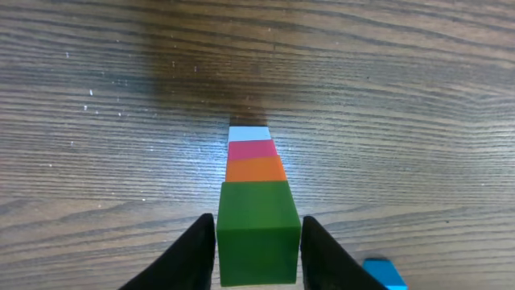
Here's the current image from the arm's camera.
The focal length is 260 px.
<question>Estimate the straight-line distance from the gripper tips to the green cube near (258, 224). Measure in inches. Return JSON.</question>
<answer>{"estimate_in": 0.7}</answer>
